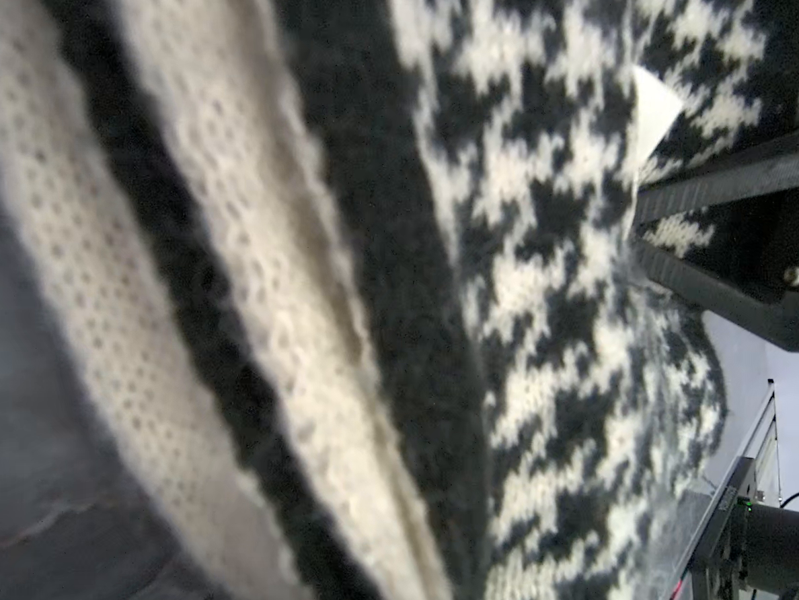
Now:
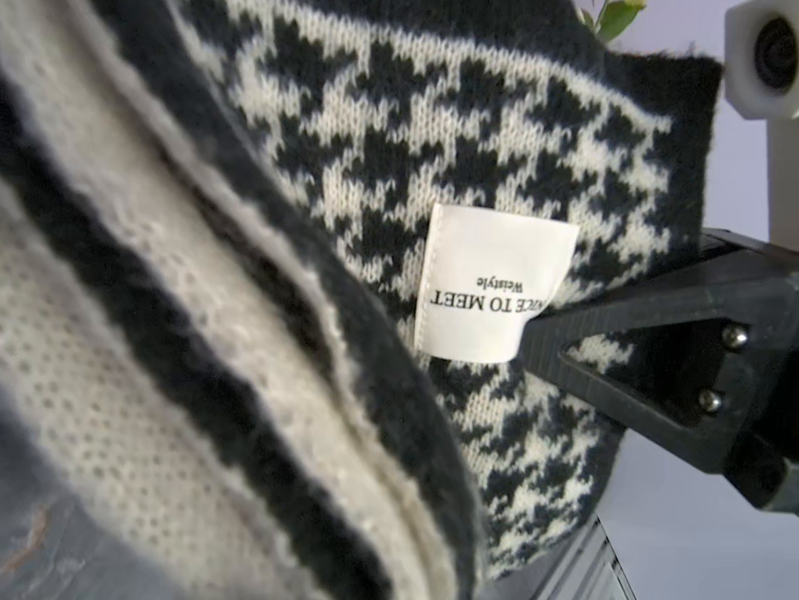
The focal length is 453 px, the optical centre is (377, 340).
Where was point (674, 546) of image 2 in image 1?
out of view
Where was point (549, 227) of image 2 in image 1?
moved
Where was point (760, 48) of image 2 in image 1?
moved
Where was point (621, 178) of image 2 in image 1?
moved
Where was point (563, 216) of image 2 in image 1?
moved
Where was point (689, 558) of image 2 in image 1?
out of view
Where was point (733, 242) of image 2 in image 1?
moved
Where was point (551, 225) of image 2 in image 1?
moved
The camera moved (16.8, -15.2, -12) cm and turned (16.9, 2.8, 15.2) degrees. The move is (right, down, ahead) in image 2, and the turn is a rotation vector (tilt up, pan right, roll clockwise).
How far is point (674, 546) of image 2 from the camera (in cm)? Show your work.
In image 1: out of view, so can't triangulate
Estimated depth ≈ 65.5 cm
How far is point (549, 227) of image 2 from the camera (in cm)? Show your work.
In image 1: it moved, so can't triangulate
Estimated depth ≈ 13.9 cm
